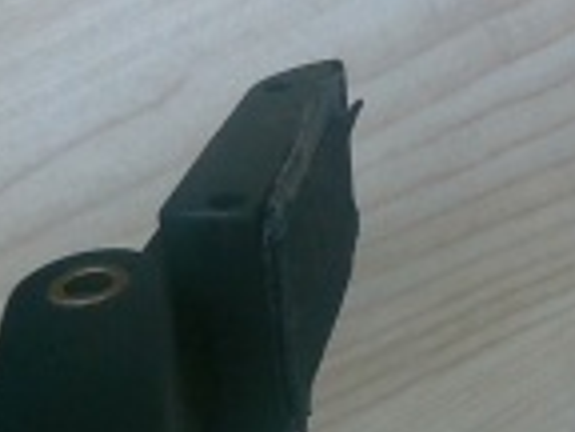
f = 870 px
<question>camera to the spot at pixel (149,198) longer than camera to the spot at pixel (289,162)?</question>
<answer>Yes</answer>
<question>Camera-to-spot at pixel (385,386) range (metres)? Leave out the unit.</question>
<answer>0.189</answer>
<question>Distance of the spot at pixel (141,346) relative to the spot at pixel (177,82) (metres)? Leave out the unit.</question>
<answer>0.139</answer>
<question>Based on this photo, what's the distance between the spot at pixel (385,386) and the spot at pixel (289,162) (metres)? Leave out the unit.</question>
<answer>0.109</answer>
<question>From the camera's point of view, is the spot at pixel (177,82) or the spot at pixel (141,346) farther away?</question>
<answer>spot at pixel (177,82)</answer>
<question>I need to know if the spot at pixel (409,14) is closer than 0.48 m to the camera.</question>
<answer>Yes</answer>
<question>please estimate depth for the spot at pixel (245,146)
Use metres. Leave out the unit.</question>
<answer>0.096</answer>
